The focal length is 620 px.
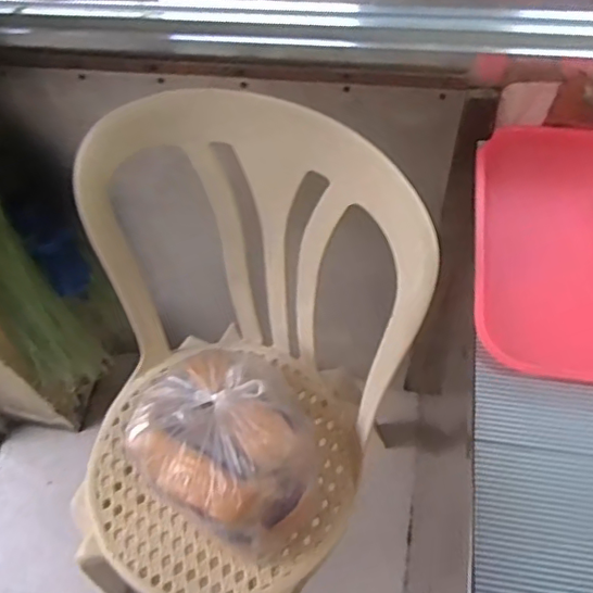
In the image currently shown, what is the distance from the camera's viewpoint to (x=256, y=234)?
2.501 feet

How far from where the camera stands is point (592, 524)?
1.730ft

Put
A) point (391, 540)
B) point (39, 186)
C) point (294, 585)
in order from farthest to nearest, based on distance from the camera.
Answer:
point (391, 540)
point (39, 186)
point (294, 585)

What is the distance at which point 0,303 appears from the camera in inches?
38.81

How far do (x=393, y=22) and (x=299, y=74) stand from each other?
11.7 centimetres

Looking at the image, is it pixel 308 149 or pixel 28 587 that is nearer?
pixel 308 149

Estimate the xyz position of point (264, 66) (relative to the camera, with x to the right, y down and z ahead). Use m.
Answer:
(-0.037, -0.263, 0.705)

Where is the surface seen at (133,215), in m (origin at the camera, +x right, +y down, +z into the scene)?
(-0.255, -0.126, 0.961)

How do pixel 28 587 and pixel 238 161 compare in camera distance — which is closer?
pixel 238 161

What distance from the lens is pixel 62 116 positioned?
0.84 metres

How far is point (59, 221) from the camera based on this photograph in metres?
0.93

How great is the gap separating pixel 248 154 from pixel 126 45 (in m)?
0.21

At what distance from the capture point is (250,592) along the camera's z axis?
2.609ft

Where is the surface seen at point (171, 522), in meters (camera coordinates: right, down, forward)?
(-0.171, 0.310, 0.841)

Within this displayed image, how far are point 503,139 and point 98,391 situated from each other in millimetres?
957

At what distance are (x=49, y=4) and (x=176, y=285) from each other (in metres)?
0.51

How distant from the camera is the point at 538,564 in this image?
20.29 inches

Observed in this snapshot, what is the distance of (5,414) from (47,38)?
81.7 cm

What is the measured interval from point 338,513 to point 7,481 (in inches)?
31.12

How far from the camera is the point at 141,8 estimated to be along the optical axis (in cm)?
69.7

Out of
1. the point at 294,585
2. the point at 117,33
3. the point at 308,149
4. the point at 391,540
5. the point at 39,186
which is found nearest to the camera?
the point at 308,149

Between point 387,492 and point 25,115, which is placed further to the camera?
point 387,492

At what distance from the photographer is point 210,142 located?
0.68 meters
